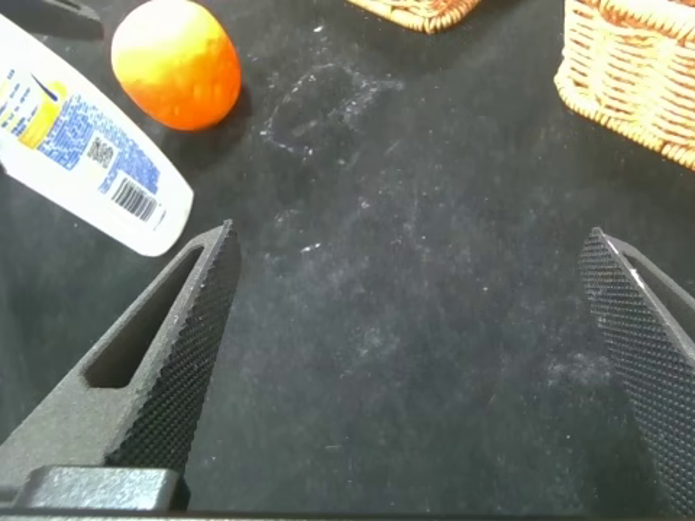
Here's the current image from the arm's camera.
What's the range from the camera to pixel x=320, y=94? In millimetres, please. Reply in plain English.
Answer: In this image, the depth of pixel x=320, y=94 is roughly 304 millimetres.
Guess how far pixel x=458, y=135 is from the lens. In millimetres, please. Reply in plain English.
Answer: Pixel x=458, y=135 is at a depth of 249 millimetres.
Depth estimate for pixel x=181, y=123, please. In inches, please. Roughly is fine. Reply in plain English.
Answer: Pixel x=181, y=123 has a depth from the camera of 12 inches.
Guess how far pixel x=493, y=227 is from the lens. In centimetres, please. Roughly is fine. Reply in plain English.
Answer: Along the camera's viewing axis, pixel x=493, y=227 is 22 centimetres out.
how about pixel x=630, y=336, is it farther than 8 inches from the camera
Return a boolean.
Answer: False
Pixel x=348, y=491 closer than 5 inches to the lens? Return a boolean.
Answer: False
